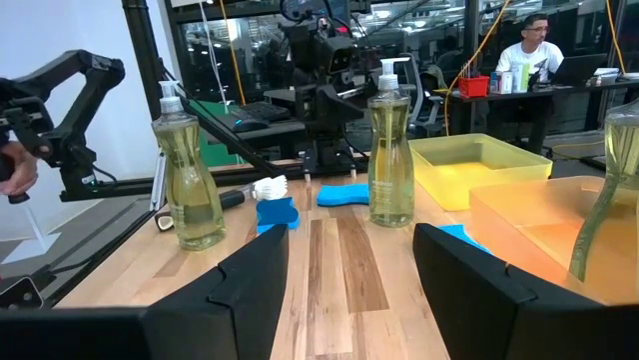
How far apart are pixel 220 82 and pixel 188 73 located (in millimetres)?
365

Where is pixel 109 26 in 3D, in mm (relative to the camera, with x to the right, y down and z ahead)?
(-2194, -1571, 3254)

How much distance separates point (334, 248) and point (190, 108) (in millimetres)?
479

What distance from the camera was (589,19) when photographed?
3.224 meters

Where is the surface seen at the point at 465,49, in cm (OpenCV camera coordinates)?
(150.3, -141.0, 344.8)

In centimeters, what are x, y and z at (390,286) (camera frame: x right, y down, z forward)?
(7.7, 12.3, 38.1)

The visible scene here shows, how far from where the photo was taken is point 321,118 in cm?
51.9

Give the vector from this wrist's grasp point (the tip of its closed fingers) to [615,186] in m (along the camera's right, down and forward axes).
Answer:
(0.213, -0.015, 0.138)

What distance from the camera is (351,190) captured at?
625mm

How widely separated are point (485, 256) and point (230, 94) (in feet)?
12.837

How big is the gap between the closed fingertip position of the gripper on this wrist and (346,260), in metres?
0.339

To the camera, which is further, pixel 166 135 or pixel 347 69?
pixel 347 69

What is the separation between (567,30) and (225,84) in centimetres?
364.0

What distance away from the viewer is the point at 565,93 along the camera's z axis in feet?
7.650

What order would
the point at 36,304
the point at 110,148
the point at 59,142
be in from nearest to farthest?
the point at 36,304
the point at 59,142
the point at 110,148

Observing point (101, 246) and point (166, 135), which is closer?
point (166, 135)

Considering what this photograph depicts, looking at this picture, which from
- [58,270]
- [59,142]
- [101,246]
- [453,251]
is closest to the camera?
[453,251]

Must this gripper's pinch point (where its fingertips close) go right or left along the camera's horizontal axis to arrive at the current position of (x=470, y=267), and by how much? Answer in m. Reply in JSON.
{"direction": "right", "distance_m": 0.022}

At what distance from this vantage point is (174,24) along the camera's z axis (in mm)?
3479

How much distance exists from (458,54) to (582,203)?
3.497 m

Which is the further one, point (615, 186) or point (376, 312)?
point (376, 312)

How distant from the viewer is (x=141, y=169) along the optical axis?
3612 millimetres

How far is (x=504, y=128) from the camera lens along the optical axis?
287.1cm

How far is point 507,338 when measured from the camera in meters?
0.061

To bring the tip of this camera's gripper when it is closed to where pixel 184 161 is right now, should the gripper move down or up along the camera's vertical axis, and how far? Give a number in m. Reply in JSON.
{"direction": "up", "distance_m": 0.047}

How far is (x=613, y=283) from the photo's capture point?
0.252 meters

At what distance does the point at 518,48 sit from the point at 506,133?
0.765 m
